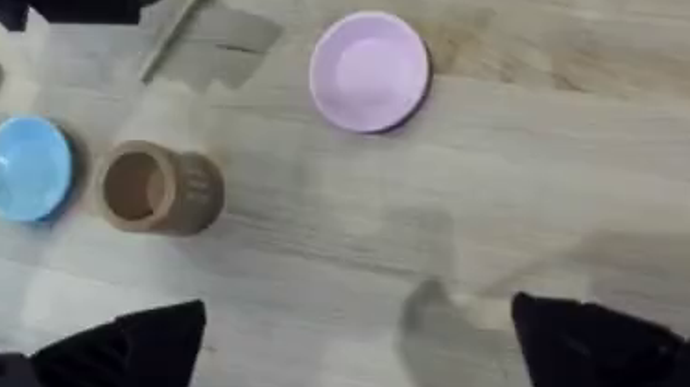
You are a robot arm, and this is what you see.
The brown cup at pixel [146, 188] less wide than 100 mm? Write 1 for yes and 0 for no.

1

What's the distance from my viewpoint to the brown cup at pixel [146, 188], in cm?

46.2 cm

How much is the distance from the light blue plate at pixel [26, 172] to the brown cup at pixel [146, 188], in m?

0.111 m

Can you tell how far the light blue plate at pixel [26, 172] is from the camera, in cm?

50.3 cm

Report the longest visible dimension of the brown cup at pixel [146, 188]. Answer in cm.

8.1 cm

